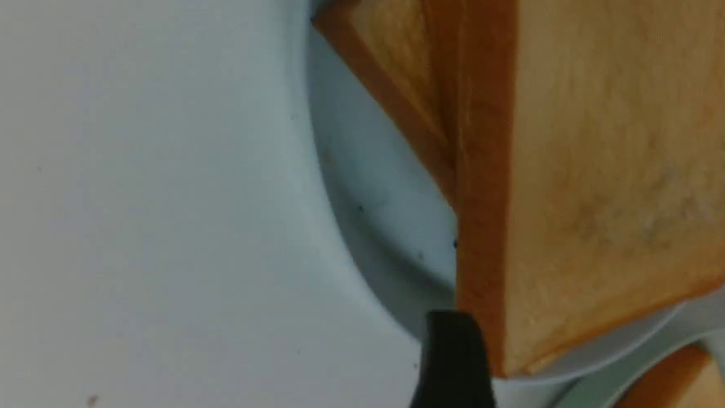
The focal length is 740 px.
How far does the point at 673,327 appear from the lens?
0.265 meters

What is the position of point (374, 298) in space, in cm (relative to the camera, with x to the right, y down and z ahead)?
(0.3, 2.3, 18.5)

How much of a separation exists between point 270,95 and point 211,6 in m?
0.025

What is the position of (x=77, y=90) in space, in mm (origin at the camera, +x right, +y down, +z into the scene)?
(-59, -23, 152)

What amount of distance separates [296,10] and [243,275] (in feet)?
0.216

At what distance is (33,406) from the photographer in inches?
6.27

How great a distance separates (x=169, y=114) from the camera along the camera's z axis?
0.164 metres

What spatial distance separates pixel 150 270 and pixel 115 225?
0.044ft

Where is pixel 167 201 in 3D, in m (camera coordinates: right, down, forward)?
(-0.044, 0.000, 0.167)

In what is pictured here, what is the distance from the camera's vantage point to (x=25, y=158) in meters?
0.149

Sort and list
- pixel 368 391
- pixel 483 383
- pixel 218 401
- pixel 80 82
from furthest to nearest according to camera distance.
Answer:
pixel 368 391
pixel 218 401
pixel 80 82
pixel 483 383

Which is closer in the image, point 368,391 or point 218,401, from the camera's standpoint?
point 218,401

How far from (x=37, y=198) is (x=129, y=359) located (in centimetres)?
4.3

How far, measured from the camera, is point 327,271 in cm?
19.6

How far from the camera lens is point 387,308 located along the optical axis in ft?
0.616

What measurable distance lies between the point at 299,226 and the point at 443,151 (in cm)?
4.1

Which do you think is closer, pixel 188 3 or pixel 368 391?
pixel 188 3

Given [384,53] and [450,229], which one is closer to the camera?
[384,53]

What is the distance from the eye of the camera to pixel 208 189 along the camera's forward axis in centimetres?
17.2

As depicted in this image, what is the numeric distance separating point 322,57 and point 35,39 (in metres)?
0.063

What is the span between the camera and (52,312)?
15.8 centimetres

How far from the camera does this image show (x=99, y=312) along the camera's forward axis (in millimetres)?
163

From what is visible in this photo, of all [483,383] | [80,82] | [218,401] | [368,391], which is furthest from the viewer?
[368,391]
